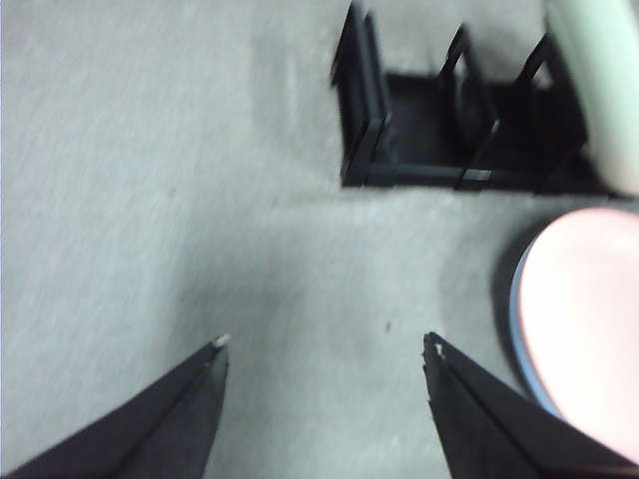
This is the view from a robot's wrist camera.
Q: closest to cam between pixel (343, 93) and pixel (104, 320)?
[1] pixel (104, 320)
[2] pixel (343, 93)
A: [1]
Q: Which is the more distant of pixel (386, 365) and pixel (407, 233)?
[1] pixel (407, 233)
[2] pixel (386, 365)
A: [1]
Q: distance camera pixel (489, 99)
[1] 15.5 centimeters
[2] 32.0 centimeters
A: [2]
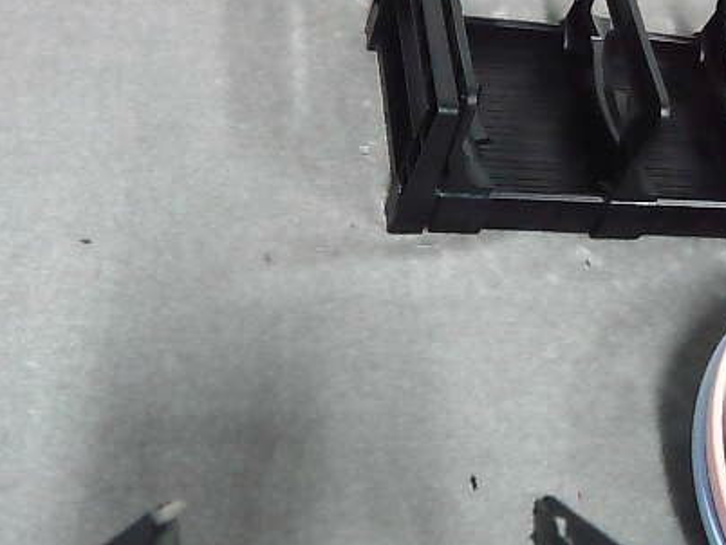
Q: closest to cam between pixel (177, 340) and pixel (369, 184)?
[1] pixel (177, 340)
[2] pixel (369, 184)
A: [1]
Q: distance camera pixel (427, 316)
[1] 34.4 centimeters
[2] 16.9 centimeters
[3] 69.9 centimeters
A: [1]
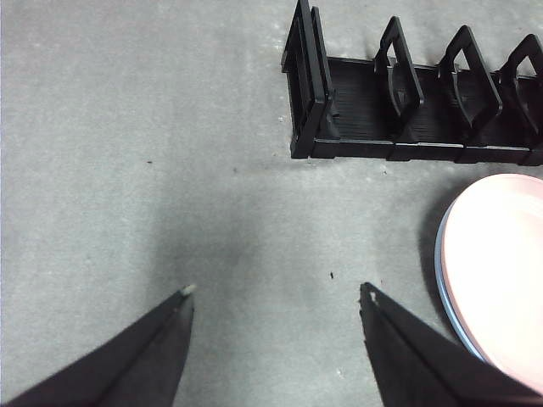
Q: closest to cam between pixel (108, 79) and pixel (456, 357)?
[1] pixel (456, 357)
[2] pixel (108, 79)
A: [1]
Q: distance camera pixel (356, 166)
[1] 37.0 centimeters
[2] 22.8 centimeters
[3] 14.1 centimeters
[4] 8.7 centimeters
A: [1]
